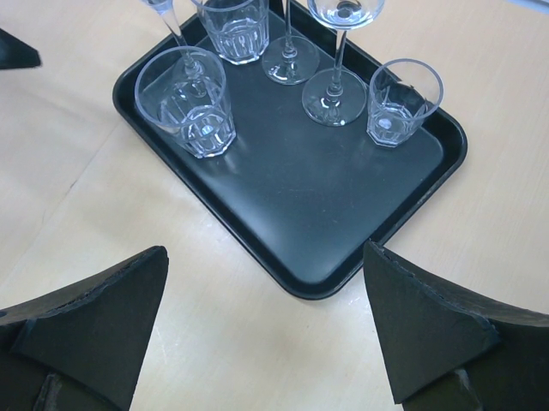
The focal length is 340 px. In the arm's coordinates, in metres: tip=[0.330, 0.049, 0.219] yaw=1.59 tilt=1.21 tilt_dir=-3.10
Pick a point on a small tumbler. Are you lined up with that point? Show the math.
Small tumbler: at (401, 102)
Where the gripper would land if lowered vertically: (287, 289)
Offset right in the image ≈ 0.124 m
Offset up in the image ≈ 0.186 m
Image right, in the arm's axes = (cos(yaw), sin(yaw)) = (cos(1.59), sin(1.59)) = (-0.019, 1.000)
Image up, in the arm's axes = (-sin(yaw), cos(yaw)) = (-1.000, -0.019)
Move = offset right × image right + offset up × image up = 0.124 × (-0.019, 1.000) + 0.186 × (-1.000, -0.019) = (-0.188, 0.120) m
New position = tip + move = (0.330, 0.049) + (-0.188, 0.120) = (0.142, 0.169) m
Length of the move = √((-0.188)² + 0.120²) = 0.223 m
Lined up (within 0.02 m)? 0.223 ≥ 0.02, so no
